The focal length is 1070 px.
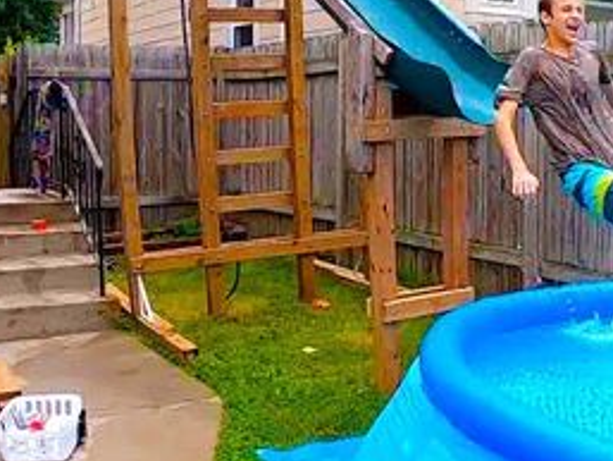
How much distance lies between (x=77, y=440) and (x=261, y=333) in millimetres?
2113

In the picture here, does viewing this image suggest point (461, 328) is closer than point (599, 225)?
Yes

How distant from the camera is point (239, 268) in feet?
28.4

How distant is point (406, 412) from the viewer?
12.4ft

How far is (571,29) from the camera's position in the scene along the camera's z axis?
445 cm

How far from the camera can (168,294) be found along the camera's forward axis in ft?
27.8

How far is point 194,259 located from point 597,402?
3726mm

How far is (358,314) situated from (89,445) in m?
2.69

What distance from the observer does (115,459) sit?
191 inches

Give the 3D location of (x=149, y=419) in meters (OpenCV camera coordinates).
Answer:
(-0.72, 0.90, 5.36)

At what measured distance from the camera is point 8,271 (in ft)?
25.1

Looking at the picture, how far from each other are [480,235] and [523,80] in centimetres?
322

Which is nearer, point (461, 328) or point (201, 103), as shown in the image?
point (461, 328)

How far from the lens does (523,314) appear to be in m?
4.88

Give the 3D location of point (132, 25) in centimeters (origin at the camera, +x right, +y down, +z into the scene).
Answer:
(-235, -288, 1607)

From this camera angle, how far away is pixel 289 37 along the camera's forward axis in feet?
24.0

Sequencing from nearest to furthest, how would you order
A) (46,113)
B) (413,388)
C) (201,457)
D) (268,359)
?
(413,388), (201,457), (268,359), (46,113)

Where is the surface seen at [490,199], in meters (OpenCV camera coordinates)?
(1.28, -0.22, 7.44)

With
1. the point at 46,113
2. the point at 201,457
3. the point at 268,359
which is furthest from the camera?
the point at 46,113

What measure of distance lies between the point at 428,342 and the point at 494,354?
0.84m

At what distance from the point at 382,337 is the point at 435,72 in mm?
1306

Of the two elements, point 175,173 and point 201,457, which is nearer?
point 201,457

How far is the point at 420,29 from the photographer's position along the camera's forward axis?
5450mm
